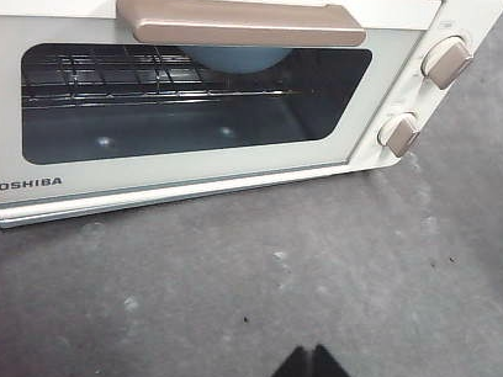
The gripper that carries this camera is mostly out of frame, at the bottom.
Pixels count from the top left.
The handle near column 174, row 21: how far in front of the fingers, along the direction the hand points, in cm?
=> 17.7 cm ahead.
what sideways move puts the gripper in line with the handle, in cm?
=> Around 6.6 cm left.
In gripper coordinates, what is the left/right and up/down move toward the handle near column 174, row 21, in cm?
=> It's 6.6 cm left and 6.9 cm up in the gripper's frame.
